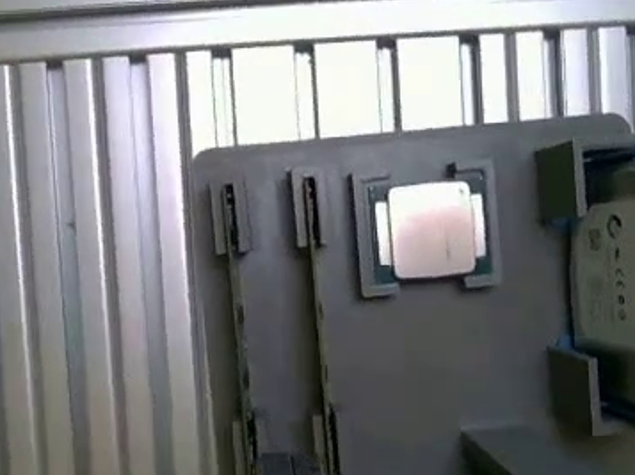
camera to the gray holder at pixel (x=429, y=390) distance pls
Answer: About 34 centimeters from the camera.
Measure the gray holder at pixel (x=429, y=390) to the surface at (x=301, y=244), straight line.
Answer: About 10 centimeters apart.
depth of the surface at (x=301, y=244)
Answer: 31 centimeters, roughly.
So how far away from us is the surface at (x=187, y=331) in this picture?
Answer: Estimated at 33 centimeters.
